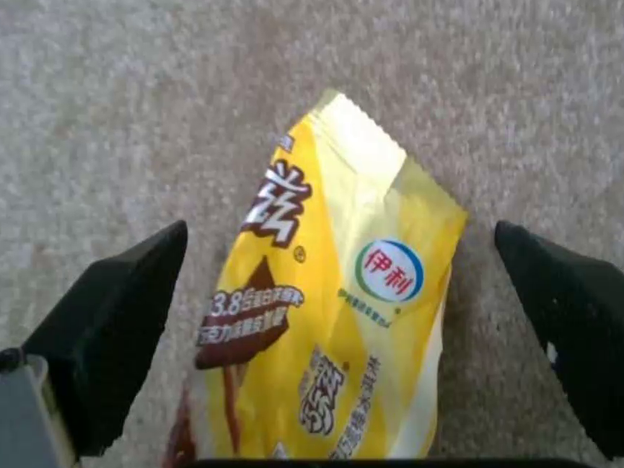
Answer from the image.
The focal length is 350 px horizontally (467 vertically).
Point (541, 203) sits 5.0 inches from the camera.
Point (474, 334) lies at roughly 5.0 inches from the camera.
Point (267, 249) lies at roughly 4.4 inches from the camera.
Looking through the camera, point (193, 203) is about 5.9 inches away.
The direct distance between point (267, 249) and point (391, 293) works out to 1.6 inches.
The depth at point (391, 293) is 4.2 inches.
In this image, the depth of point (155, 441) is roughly 5.6 inches.
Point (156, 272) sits 3.8 inches from the camera.
